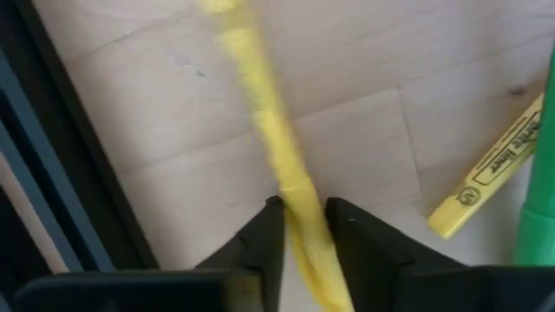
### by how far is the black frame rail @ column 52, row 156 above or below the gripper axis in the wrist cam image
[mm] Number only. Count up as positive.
+24

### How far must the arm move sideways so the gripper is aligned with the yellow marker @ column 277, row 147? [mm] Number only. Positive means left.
+11

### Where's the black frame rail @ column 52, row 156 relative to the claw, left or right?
left

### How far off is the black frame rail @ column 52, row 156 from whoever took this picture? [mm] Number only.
93

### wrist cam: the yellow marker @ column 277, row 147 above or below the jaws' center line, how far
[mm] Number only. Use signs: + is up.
+28

